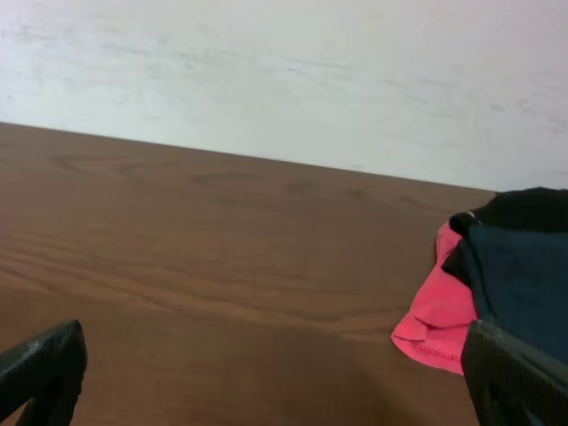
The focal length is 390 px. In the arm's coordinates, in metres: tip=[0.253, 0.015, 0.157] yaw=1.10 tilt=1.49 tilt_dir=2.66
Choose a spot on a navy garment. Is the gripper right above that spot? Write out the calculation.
Navy garment: at (563, 284)
Spot straight below the gripper: below the picture
Gap right in the picture ≈ 0.293 m
Gap up in the picture ≈ 0.224 m
Picture right, in the arm's axes = (cos(yaw), sin(yaw)) = (cos(1.10), sin(1.10)) = (0.454, 0.891)
Picture up, in the arm's axes = (-sin(yaw), cos(yaw)) = (-0.891, 0.454)
Move = gap right × picture right + gap up × picture up = 0.293 × (0.454, 0.891) + 0.224 × (-0.891, 0.454) = (-0.067, 0.363) m
New position = tip + move = (0.253, 0.015) + (-0.067, 0.363) = (0.186, 0.378) m
Length of the move = √((-0.067)² + 0.363²) = 0.369 m
Lined up (within 0.02 m)? 0.369 ≥ 0.02, so no
